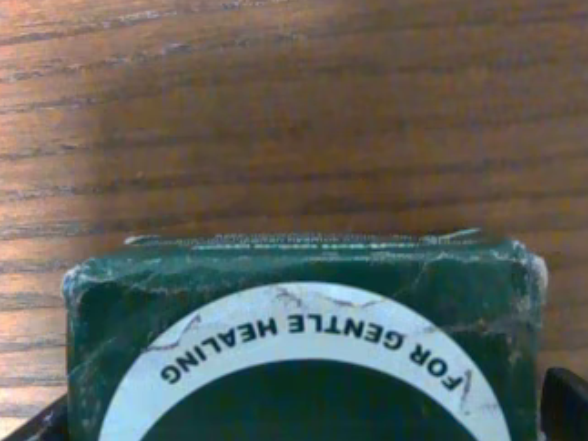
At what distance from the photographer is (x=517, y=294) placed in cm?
7.1

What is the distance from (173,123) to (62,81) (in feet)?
0.07

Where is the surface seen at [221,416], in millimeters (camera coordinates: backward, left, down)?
(-72, 9, 24)

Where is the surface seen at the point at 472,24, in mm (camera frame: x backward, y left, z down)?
(-96, -29, -32)

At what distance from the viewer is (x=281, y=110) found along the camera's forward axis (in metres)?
0.10

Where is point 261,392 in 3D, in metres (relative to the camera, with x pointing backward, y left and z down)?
(-0.072, 0.004, 0.021)

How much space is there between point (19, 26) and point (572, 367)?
0.11m

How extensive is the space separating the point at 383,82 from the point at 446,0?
0.055 feet

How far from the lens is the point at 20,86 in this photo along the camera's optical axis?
0.332 feet

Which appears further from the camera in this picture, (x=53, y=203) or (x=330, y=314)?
(x=53, y=203)

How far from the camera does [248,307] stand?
72 millimetres

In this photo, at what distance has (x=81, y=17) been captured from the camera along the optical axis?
100mm

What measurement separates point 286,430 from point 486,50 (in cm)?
6.8

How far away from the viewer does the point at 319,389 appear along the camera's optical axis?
72 mm

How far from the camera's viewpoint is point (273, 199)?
0.328 feet

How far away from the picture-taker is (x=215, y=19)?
99 millimetres

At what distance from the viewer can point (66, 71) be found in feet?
0.33

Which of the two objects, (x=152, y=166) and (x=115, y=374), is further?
(x=152, y=166)

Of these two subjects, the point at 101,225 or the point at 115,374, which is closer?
the point at 115,374

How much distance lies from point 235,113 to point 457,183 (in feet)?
0.13
